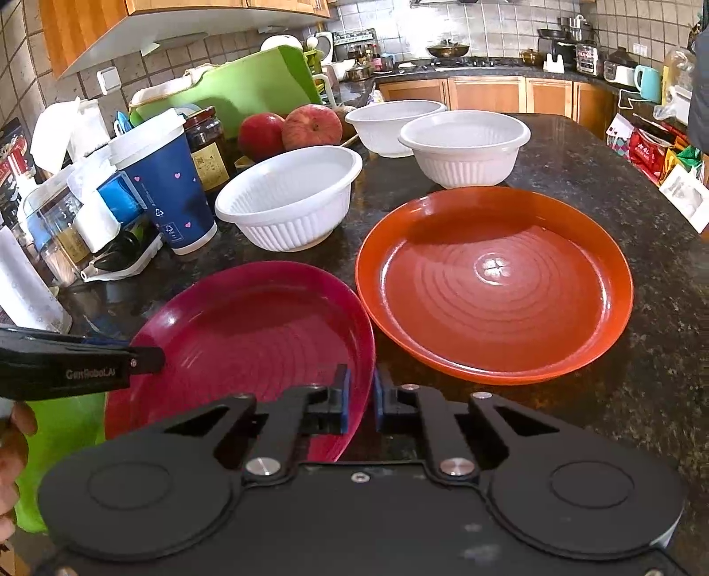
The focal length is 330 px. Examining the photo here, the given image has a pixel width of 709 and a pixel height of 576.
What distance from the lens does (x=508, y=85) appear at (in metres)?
1.930

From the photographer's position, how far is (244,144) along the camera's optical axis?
424mm

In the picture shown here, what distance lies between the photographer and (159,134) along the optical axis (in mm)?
243

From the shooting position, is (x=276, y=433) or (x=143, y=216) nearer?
(x=276, y=433)

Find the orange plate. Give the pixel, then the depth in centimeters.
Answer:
(493,284), 21.3 centimeters

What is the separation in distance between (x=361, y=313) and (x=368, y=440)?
0.065 m

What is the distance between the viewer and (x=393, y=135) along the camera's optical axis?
0.360 meters

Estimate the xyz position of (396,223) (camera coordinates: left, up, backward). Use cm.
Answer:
(-2.5, 5.2, -25.6)

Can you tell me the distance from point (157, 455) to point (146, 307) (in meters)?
0.283

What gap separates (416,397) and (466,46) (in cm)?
277.9

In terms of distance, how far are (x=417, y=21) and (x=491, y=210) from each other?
2927mm

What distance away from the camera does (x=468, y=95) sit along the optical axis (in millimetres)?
2062

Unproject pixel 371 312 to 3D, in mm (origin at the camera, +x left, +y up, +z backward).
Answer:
(-4, -12, -181)

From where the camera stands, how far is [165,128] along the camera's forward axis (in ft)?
0.808

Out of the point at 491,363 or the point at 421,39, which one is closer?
the point at 491,363

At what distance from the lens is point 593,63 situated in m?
1.551

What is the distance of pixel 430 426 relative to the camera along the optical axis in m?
0.071

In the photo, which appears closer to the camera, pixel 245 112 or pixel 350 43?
pixel 245 112
